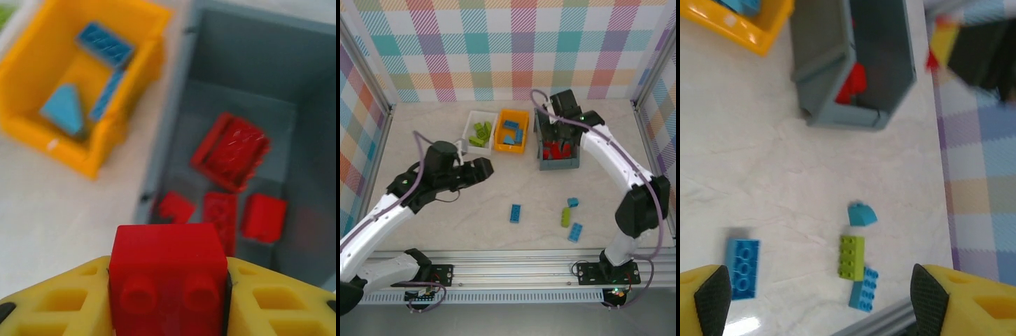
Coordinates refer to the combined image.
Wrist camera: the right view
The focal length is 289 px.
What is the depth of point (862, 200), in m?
0.492
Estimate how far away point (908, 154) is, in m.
0.611
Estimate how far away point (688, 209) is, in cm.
30.3
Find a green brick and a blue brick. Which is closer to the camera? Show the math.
Green brick: pixel (851, 256), depth: about 42.3 cm
Blue brick: pixel (743, 267), depth: about 31.7 cm
Compare the depths: 31.7 < 42.3
Closer: blue brick
